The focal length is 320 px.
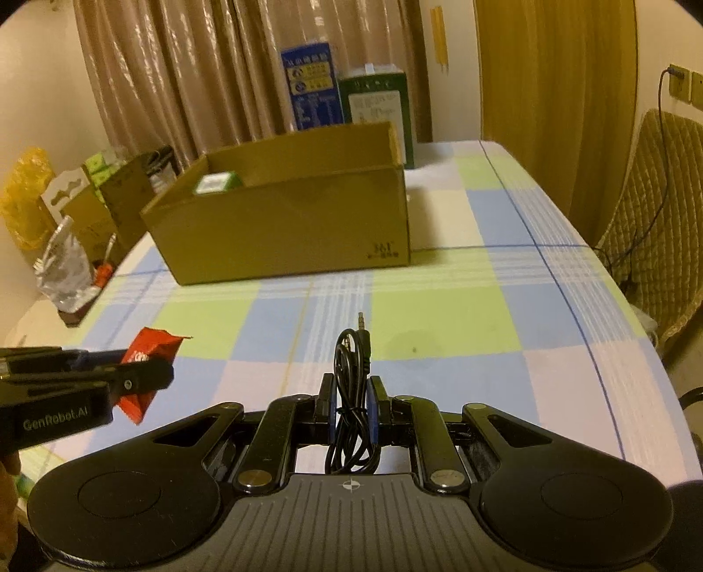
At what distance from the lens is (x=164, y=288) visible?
441 mm

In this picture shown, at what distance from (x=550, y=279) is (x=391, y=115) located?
403mm

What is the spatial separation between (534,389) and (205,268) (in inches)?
16.04

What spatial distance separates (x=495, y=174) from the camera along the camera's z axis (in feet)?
1.809

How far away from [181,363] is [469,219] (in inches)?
16.70

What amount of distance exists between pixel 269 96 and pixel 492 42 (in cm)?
112.3

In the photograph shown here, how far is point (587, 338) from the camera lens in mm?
267

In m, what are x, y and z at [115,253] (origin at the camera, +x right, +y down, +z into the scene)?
(-0.941, -0.202, 1.054)

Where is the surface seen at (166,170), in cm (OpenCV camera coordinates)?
(-93.1, -67.3, 136.6)

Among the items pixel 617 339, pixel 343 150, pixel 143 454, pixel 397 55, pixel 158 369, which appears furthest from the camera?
pixel 397 55

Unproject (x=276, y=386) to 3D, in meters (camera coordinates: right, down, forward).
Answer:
(-0.069, 0.075, 0.290)

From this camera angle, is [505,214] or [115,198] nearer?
[505,214]

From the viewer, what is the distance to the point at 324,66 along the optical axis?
0.474 m

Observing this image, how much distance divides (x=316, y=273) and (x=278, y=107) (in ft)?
4.411

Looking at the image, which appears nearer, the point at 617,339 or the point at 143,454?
the point at 143,454

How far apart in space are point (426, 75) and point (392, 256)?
4.339 ft

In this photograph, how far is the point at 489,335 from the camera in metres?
0.296

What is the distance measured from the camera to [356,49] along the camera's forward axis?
114.6cm

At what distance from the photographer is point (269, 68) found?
47.92 inches

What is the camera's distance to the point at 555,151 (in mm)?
681

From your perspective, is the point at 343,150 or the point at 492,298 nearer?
the point at 492,298

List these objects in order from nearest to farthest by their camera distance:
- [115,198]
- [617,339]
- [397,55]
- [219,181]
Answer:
[617,339] → [219,181] → [115,198] → [397,55]

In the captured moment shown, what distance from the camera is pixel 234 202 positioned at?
338mm
